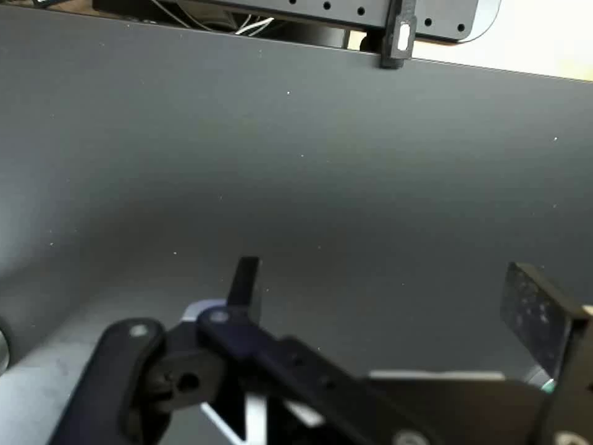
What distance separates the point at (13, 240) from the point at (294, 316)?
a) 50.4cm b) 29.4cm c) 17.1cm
b) 29.4cm
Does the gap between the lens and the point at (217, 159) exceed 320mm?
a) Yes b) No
a) Yes
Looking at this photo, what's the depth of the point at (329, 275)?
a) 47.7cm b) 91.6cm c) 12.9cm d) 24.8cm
a) 47.7cm
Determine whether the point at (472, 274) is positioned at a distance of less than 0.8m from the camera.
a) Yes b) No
a) Yes
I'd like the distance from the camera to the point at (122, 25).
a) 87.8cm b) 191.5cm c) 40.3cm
c) 40.3cm
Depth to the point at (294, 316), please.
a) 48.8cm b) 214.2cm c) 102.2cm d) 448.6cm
a) 48.8cm
